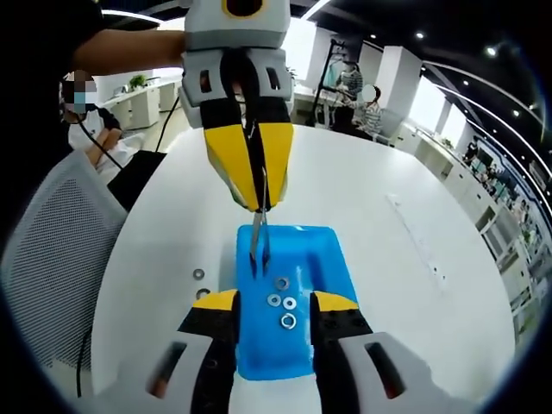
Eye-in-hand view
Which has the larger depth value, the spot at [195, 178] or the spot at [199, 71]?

spot at [195, 178]

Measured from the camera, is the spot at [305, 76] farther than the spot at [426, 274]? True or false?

true

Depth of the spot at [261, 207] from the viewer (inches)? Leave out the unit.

3.7

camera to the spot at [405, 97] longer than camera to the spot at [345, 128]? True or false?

true

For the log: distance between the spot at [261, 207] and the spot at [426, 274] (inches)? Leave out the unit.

14.3

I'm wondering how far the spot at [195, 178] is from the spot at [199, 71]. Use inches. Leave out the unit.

11.2

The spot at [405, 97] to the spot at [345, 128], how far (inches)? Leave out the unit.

108.2

